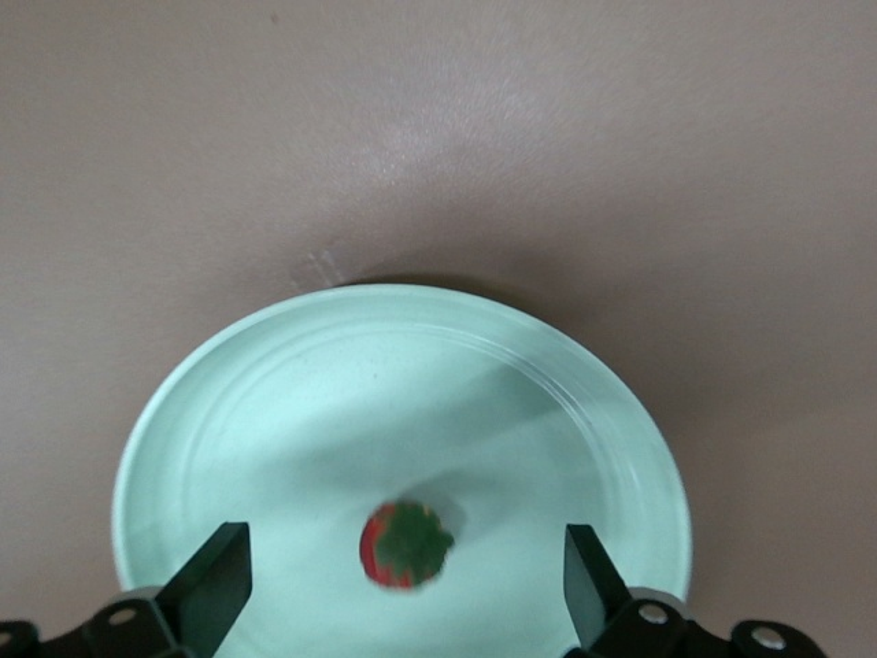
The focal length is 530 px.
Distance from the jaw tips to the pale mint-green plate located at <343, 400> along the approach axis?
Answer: 0.029 m
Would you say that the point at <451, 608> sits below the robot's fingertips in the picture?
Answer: Yes
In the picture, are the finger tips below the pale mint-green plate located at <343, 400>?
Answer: Yes
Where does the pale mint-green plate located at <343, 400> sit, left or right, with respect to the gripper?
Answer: Left
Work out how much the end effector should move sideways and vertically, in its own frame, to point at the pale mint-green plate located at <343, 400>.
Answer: Left: 0.025 m, then up: 0.036 m
